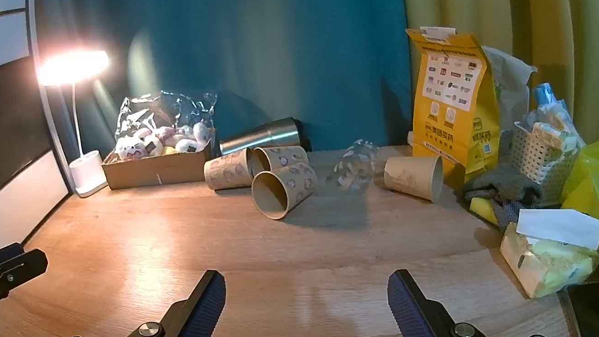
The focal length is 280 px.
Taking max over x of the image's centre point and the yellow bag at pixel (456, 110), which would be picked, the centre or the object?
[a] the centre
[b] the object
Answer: b
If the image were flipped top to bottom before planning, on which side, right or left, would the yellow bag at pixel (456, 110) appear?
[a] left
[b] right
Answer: b
